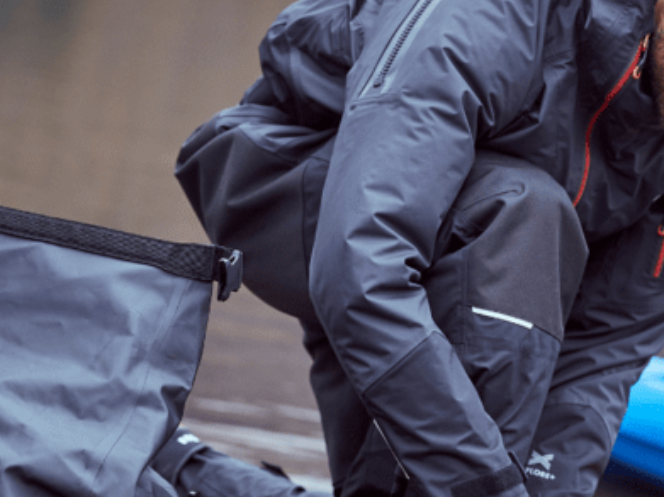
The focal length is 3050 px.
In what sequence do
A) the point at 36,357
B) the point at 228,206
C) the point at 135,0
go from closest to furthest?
the point at 36,357, the point at 228,206, the point at 135,0

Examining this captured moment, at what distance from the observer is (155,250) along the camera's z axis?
553 cm

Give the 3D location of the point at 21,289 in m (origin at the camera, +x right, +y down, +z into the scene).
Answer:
(-0.57, 0.07, 5.55)

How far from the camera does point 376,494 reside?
6.71 metres

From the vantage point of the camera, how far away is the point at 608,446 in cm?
708

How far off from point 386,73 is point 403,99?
0.16 metres

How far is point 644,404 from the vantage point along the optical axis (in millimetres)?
13056

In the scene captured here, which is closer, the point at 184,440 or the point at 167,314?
the point at 167,314

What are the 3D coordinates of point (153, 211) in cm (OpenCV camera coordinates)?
(-116, -24, 1994)

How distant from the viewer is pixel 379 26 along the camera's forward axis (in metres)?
6.25

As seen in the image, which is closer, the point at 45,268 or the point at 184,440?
the point at 45,268

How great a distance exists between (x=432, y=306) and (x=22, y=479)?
42.8 inches

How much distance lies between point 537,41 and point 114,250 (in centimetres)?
113

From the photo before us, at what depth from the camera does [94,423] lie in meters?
5.30

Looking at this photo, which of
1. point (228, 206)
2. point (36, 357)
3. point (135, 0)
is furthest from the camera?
point (135, 0)

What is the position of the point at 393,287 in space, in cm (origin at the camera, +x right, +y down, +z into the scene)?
(11, 7, 552)

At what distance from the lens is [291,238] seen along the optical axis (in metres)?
6.49

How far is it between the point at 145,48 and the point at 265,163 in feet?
109

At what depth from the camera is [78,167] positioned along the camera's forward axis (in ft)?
72.6

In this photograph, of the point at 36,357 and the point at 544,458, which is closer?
the point at 36,357

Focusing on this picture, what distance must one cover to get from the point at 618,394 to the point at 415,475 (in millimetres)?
1734

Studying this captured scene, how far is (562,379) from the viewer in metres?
7.20

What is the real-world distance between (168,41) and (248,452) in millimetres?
30913
